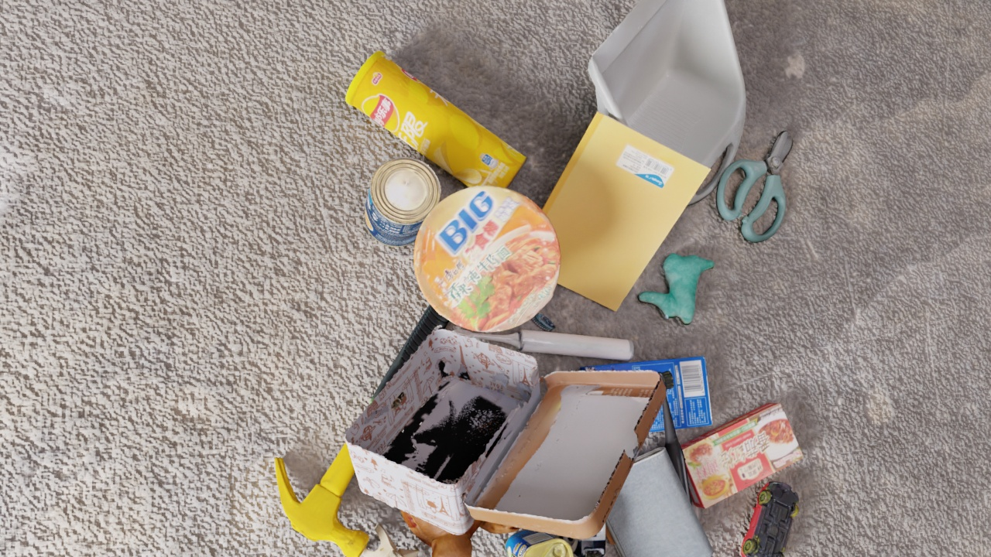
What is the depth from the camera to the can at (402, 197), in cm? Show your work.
Opposite edges: (402, 158), (402, 246)
True size across the view ≈ 9.6 cm
Size in pixels = 246 - 158 = 88 px
Focal length ≈ 710 px
Depth = focal length · true size / size in pixels = 710 · 9.6 / 88 = 77.5 cm
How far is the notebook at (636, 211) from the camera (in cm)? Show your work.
Opposite edges: (652, 139), (567, 289)
True size across the view ≈ 20.0 cm
Size in pixels = √((652 - 567)² + (289 - 139)²) = 172 px
Depth = focal length · true size / size in pixels = 710 · 20.0 / 172 = 82.6 cm
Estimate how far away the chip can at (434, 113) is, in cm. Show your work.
Opposite edges: (356, 73), (511, 181)
True size across the view ≈ 22.1 cm
Size in pixels = √((511 - 356)² + (181 - 73)²) = 189 px
Depth = focal length · true size / size in pixels = 710 · 22.1 / 189 = 83.0 cm
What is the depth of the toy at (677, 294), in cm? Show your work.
Opposite edges: (691, 255), (666, 318)
True size across the view ≈ 8.6 cm
Size in pixels = √((691 - 666)² + (318 - 255)²) = 68 px
Depth = focal length · true size / size in pixels = 710 · 8.6 / 68 = 89.8 cm
